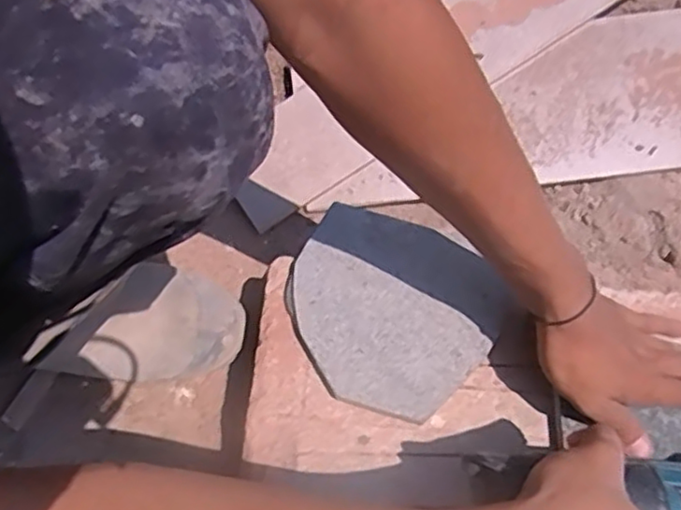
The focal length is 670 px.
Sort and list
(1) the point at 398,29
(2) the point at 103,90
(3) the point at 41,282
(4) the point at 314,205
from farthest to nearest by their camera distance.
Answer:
1. (4) the point at 314,205
2. (1) the point at 398,29
3. (3) the point at 41,282
4. (2) the point at 103,90

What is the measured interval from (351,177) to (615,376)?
326 mm

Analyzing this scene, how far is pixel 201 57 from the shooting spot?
221 millimetres

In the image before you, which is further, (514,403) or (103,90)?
(514,403)

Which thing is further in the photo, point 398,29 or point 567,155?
point 567,155

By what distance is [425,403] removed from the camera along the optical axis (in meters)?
0.47

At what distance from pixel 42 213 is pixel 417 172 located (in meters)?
0.20

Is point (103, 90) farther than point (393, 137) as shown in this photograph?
No

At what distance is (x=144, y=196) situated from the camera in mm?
231

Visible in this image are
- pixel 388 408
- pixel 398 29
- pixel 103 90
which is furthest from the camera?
pixel 388 408

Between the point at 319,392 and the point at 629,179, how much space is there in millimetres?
399

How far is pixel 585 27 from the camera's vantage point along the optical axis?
2.302ft

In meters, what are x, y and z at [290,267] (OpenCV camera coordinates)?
(-0.040, 0.010, 0.530)

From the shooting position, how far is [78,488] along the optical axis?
259 millimetres

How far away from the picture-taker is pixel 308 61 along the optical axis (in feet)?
1.05

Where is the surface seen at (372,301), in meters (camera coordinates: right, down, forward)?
(0.024, 0.035, 0.505)

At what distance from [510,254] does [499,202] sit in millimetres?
41

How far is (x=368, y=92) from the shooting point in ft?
1.07

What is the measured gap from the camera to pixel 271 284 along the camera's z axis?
0.53 metres

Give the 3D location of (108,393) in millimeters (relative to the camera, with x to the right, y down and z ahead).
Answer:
(-203, 122, 579)

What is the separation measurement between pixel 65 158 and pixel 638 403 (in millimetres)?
411

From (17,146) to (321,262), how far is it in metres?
0.33

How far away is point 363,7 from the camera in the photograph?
0.30 metres
